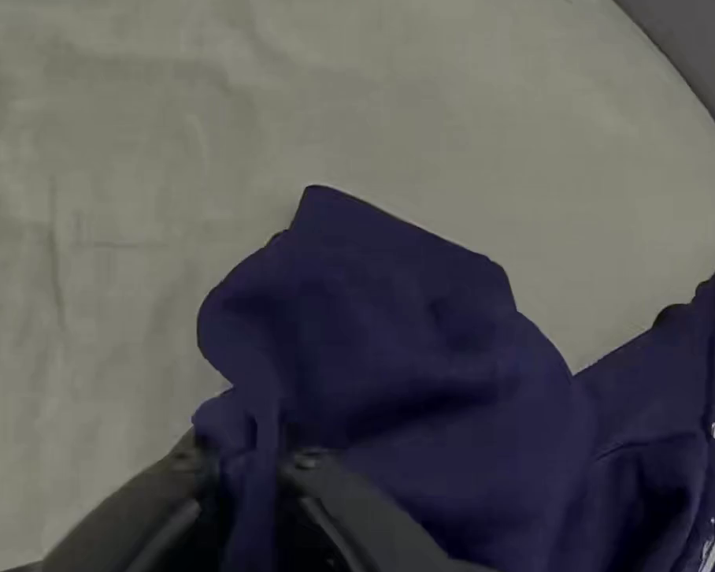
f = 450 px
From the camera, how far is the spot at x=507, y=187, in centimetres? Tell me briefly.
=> The depth of the spot at x=507, y=187 is 25.1 centimetres.
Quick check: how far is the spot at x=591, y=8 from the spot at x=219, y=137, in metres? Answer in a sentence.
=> Taking depth into account, the spot at x=591, y=8 and the spot at x=219, y=137 are 0.710 metres apart.
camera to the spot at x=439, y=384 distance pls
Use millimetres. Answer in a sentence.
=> The estimated depth of the spot at x=439, y=384 from the camera is 140 millimetres.
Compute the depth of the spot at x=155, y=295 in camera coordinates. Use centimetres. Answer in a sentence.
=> Looking through the camera, the spot at x=155, y=295 is about 15.3 centimetres away.
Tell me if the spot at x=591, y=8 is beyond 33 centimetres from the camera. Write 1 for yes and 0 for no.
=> 1
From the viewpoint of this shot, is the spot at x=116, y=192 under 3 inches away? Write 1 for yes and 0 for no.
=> 0
